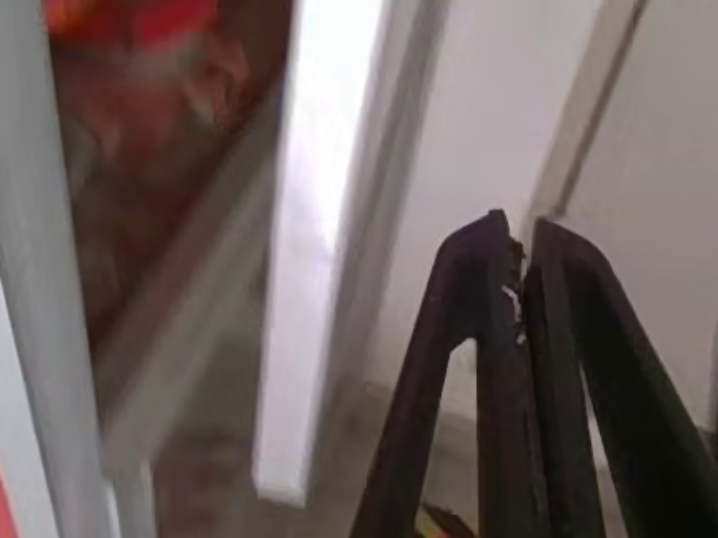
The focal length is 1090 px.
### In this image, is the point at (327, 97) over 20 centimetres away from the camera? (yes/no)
yes

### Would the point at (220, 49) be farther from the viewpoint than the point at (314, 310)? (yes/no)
yes

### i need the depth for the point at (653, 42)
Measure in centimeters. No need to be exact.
The camera is 96 centimetres from the point at (653, 42).

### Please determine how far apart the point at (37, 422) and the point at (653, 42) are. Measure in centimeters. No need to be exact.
approx 73 centimetres

